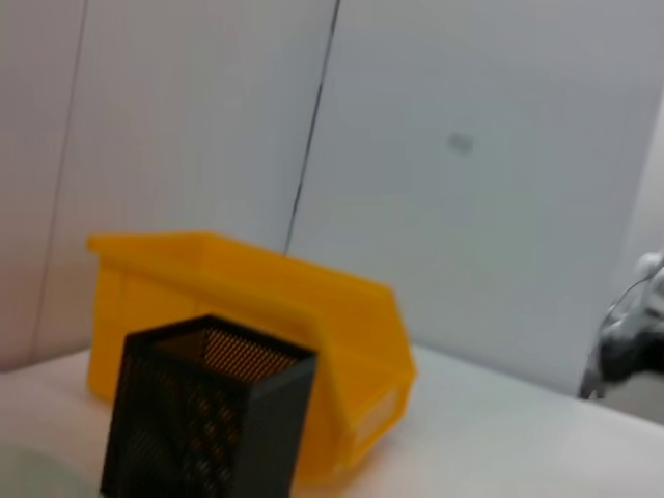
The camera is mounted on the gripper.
Where along the depth axis is the pen holder at (202, 416), counting from the camera?
A) 0.17 m B) 0.27 m

B

Checking: how far is the spot at (414, 19) from my camera right now?
A) 0.77 m B) 1.14 m

A

please estimate depth for the trash can at (312, 312)
A) 0.08 m B) 0.04 m C) 0.37 m D) 0.17 m

C

Between the spot at (68, 213) and the trash can at (312, 312), how far is it?
A) 0.12 m B) 0.24 m C) 0.06 m D) 0.03 m

B

Is the spot at (313, 367) or the spot at (352, 477) the nearer one?
A) the spot at (313, 367) B) the spot at (352, 477)

A

